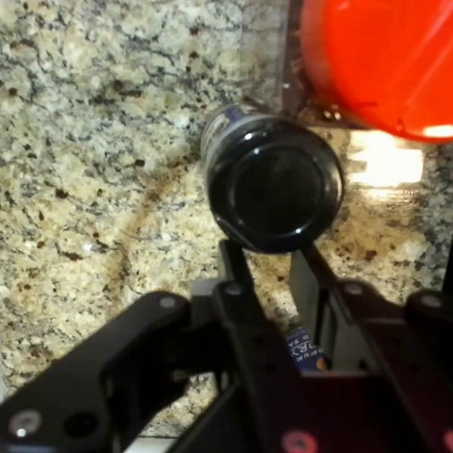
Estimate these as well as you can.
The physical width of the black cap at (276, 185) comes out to 4.3 cm.
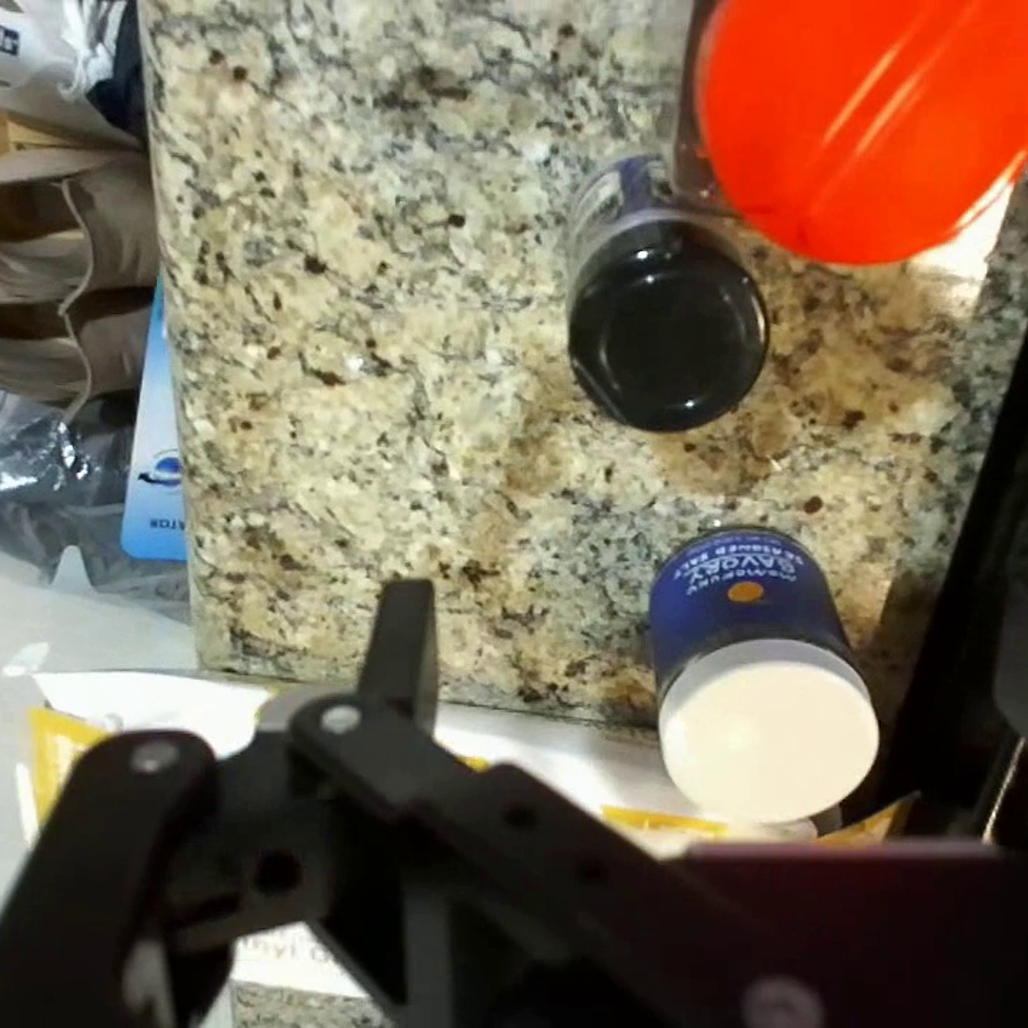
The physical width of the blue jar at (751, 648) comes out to 5.9 cm.
